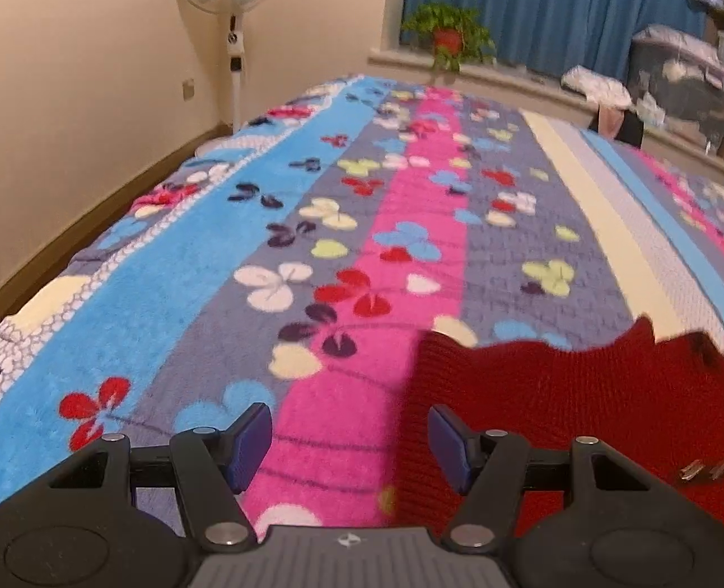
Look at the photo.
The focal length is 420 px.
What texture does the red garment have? It has a ribbed, knitted texture.
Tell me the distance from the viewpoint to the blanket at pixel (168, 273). 359 millimetres
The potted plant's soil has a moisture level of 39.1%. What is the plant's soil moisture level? The plant's soil moisture level is 39.1%.
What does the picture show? A robot gripper's view of a bed with a colourful floral and striped cover, a dark red knitted garment lying on it, and a potted plant by a blue curtain in the background.
